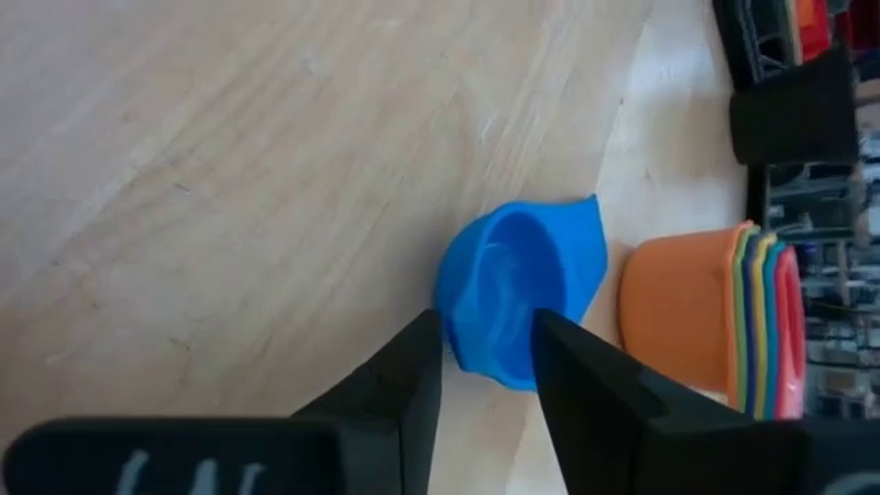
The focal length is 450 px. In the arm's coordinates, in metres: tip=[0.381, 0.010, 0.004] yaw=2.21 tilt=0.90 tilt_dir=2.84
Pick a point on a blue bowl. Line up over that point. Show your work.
Blue bowl: at (524, 266)
Going straight down, the gripper lands at: (483, 326)
Gap right in the image ≈ 0.029 m
Gap up in the image ≈ 0.017 m
Image right, in the arm's axes = (cos(yaw), sin(yaw)) = (cos(2.21), sin(2.21)) = (-0.597, 0.803)
Image up, in the arm's axes = (-sin(yaw), cos(yaw)) = (-0.803, -0.597)
Move = gap right · image right + gap up · image up = 0.029 · (-0.597, 0.803) + 0.017 · (-0.803, -0.597) = (-0.031, 0.013) m
Target = tip + move = (0.381, 0.010) + (-0.031, 0.013) = (0.350, 0.023) m
Distance to move = √((-0.031)² + 0.013²) = 0.034 m
Lined up already (within 0.02 m)? 0.034 ≥ 0.02, so no
